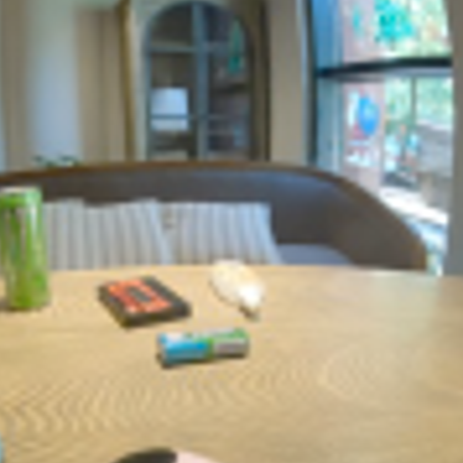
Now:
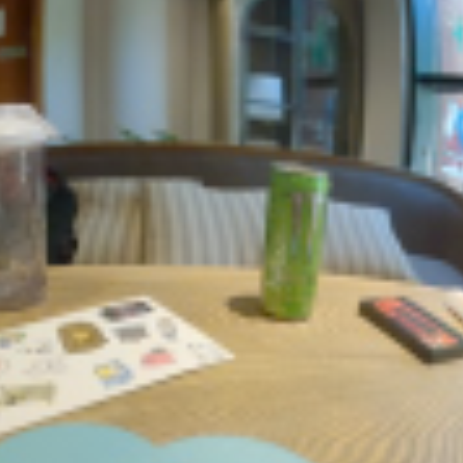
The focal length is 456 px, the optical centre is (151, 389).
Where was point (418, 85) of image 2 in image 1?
[319, 79]
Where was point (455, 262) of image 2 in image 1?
[335, 245]
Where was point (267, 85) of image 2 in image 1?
[172, 99]
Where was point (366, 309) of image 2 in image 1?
[103, 293]
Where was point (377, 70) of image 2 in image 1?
[281, 69]
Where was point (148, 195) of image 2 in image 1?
hidden
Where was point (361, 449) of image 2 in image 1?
out of view
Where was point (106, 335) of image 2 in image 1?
out of view
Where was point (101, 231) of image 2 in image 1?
out of view
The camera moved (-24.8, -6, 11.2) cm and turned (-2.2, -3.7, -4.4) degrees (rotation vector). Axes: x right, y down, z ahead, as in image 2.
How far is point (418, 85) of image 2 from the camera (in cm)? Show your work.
In image 1: (319, 79)
Lens distortion: too large to triangulate
Depth by eye ≈ 163.2 cm
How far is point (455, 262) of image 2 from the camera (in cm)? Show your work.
In image 1: (335, 245)
Lens distortion: too large to triangulate
Depth by eye ≈ 123.5 cm
